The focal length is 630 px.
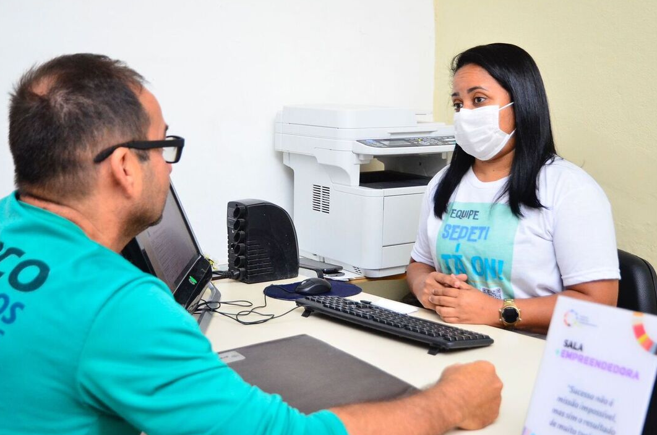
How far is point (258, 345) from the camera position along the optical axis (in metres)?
1.31

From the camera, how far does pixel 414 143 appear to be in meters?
2.40

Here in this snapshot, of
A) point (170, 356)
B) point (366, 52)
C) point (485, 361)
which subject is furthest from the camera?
point (366, 52)

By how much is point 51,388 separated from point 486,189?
51.6 inches

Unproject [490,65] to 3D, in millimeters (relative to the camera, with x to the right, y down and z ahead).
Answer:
(451, -424, 1757)

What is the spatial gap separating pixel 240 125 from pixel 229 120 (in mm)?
54

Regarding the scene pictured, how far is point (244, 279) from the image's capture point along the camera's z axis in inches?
74.2

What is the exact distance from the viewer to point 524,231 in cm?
166

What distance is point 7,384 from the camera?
0.77m

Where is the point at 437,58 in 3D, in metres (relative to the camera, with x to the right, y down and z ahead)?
(0.54, -0.79, 3.12)

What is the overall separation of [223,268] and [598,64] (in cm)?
159

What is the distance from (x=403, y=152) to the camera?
2336 millimetres

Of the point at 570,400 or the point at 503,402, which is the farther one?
the point at 503,402

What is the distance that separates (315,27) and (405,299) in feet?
4.21

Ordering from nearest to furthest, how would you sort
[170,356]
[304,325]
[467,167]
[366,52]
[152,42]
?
[170,356] → [304,325] → [467,167] → [152,42] → [366,52]

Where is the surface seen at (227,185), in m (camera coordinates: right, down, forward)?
(-0.41, -0.13, 2.57)

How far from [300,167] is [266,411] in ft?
6.00

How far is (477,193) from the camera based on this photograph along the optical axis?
1.79m

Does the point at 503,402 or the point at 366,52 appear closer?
the point at 503,402

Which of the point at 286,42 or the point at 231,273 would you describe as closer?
the point at 231,273

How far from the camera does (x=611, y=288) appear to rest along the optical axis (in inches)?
61.0

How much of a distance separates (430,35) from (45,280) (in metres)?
2.67

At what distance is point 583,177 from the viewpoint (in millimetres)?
1666
